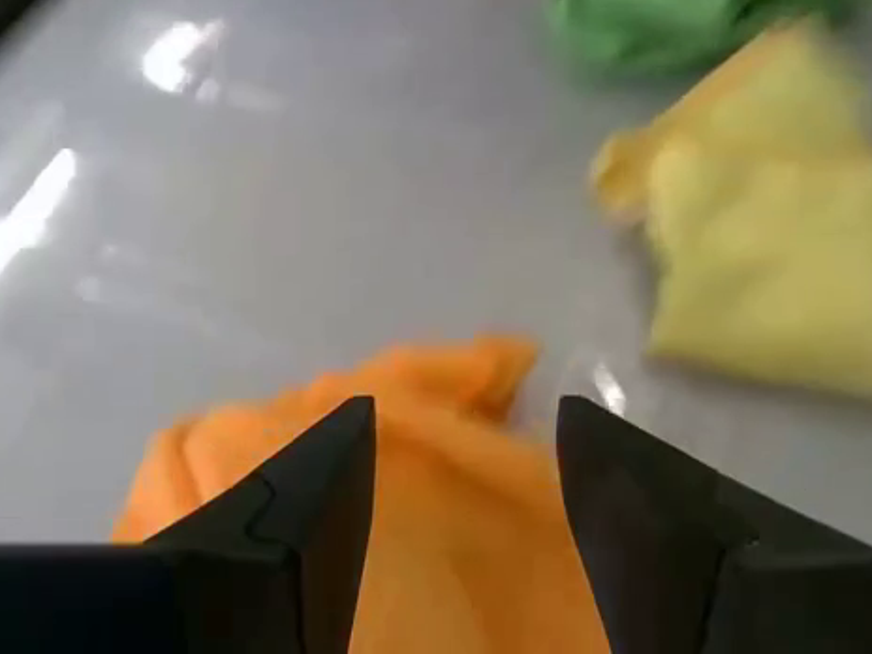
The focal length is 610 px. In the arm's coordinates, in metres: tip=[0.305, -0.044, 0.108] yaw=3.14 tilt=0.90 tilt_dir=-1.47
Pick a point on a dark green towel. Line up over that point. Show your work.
Dark green towel: at (641, 25)
Where the gripper would land: (494, 543)
Gap right in the picture ≈ 0.089 m
Gap up in the picture ≈ 0.236 m
Picture right, in the arm's axes = (cos(yaw), sin(yaw)) = (cos(3.14), sin(3.14)) = (-1.000, 0.002)
Picture up, in the arm's axes = (-sin(yaw), cos(yaw)) = (-0.002, -1.000)
Move = gap right × picture right + gap up × picture up = 0.089 × (-1.000, 0.002) + 0.236 × (-0.002, -1.000) = (-0.089, -0.236) m
Goal = tip + move = (0.305, -0.044) + (-0.089, -0.236) = (0.216, -0.280) m
Length of the move = √((-0.089)² + (-0.236)²) = 0.252 m
Already lined up (within 0.02 m)? 0.252 ≥ 0.02, so no
